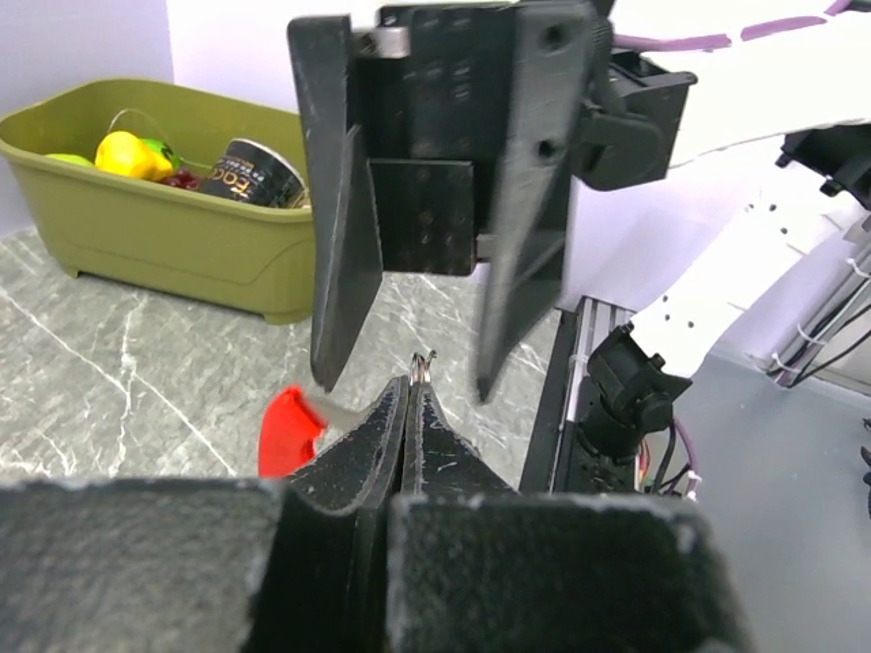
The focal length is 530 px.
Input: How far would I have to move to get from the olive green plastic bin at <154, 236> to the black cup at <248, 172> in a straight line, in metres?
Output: 0.122 m
